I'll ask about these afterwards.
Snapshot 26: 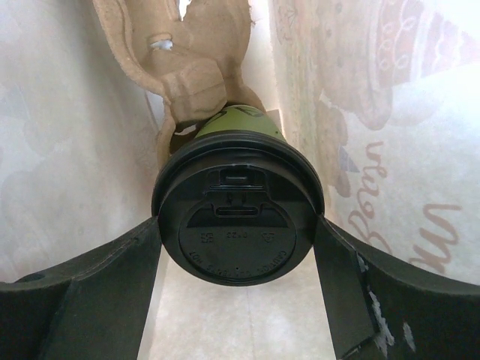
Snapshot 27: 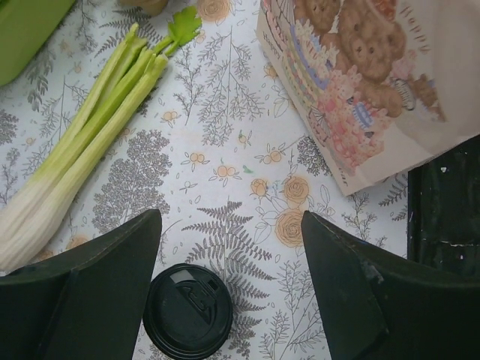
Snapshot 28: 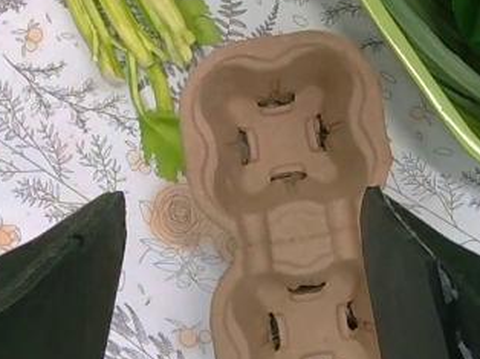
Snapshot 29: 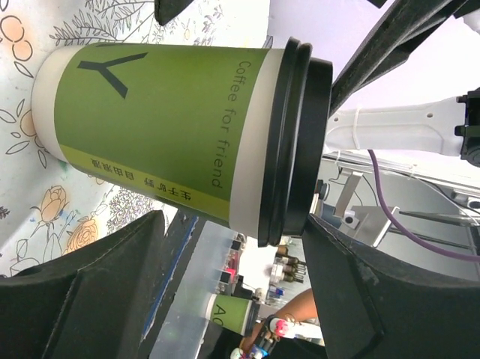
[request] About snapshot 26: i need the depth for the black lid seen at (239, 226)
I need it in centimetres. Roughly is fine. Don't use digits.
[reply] Fourteen centimetres
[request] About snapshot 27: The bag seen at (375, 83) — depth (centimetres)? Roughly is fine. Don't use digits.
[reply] Nineteen centimetres
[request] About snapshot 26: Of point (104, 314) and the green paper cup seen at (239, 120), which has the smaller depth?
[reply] Point (104, 314)
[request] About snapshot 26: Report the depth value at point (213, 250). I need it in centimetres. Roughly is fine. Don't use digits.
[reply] Fifteen centimetres
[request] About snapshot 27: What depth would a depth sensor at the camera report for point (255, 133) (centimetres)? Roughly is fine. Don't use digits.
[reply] Thirty-three centimetres
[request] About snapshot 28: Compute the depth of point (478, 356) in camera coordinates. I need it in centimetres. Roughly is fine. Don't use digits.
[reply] Eight centimetres
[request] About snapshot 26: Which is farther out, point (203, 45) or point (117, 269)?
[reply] Point (203, 45)
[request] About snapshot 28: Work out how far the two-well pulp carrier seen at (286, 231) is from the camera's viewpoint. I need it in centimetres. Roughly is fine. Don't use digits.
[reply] Thirty-one centimetres
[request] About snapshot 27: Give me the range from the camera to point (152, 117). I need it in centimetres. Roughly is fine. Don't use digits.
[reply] Thirty-five centimetres
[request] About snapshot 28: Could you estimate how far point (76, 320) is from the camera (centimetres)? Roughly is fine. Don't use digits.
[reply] Eleven centimetres
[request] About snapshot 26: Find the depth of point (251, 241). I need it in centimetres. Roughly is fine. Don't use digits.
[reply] Fourteen centimetres
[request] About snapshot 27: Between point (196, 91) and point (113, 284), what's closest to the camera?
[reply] Point (113, 284)
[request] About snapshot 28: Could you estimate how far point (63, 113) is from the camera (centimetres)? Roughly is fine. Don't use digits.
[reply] Thirty-nine centimetres
